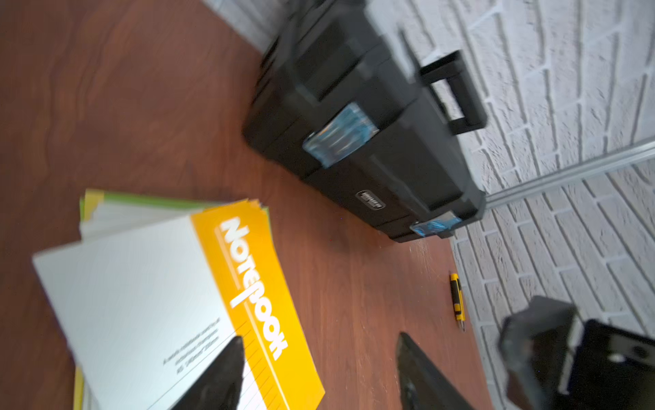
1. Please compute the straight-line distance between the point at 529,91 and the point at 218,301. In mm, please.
Around 688 mm
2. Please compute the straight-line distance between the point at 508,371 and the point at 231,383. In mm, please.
Around 174 mm
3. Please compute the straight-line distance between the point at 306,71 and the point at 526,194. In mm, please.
Around 888 mm
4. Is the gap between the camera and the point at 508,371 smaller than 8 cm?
No
